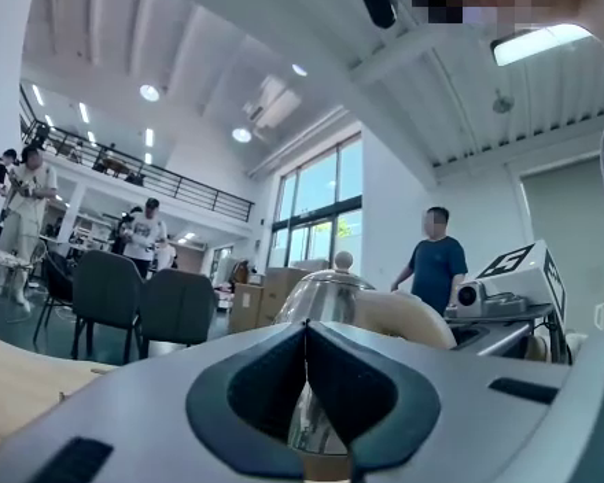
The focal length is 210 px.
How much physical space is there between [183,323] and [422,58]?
2662 mm

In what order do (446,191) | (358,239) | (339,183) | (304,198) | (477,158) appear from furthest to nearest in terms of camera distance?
1. (304,198)
2. (339,183)
3. (358,239)
4. (446,191)
5. (477,158)

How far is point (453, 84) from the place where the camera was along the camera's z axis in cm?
137.3

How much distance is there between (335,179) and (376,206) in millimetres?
1696

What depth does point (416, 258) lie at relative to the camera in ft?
6.262

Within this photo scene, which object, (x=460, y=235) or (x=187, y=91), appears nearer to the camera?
(x=460, y=235)

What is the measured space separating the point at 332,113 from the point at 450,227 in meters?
3.514

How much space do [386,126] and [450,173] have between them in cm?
147.5

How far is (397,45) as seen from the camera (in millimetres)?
1114

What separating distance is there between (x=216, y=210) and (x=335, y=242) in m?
3.791

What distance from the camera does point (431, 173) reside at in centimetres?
253.3

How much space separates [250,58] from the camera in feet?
11.726

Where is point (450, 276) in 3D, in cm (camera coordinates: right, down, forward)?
(128.4, 32.8, 158.6)

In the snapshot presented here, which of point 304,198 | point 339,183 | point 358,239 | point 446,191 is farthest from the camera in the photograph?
point 304,198

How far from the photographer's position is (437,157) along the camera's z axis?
247.2 centimetres

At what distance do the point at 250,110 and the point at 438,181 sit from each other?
4.611 m

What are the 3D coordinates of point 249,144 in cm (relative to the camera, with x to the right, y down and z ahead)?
(-181.0, -328.3, 646.1)

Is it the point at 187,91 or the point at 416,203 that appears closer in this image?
the point at 416,203

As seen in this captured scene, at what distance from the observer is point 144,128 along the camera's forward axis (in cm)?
495.8

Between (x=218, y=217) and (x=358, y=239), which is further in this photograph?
(x=218, y=217)

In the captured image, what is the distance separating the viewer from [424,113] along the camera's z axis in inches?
71.21

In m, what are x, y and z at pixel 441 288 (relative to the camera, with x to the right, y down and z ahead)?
(1.198, 0.432, 1.606)

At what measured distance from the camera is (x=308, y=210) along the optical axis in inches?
209.96
